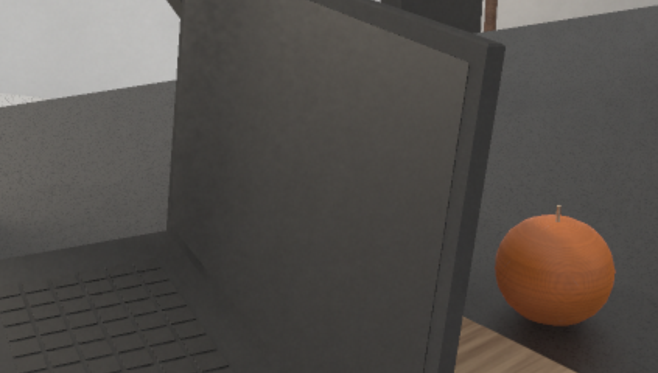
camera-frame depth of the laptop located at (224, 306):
60.8 cm.
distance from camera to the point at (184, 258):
67.0 cm.
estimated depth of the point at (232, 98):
58.0 cm.
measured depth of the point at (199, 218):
64.4 cm.
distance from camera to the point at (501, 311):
63.8 cm.
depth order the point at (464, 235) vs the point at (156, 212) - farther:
The point at (156, 212).
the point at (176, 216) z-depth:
69.0 cm.
